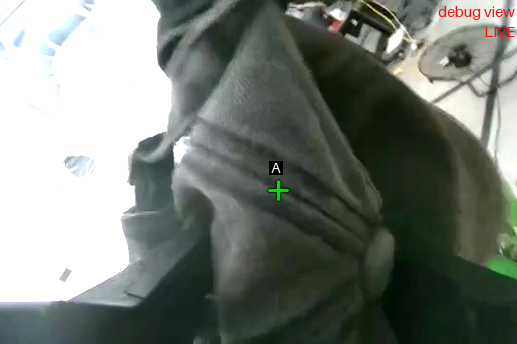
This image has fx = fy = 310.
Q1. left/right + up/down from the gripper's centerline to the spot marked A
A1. left by 3 millimeters, up by 24 millimeters

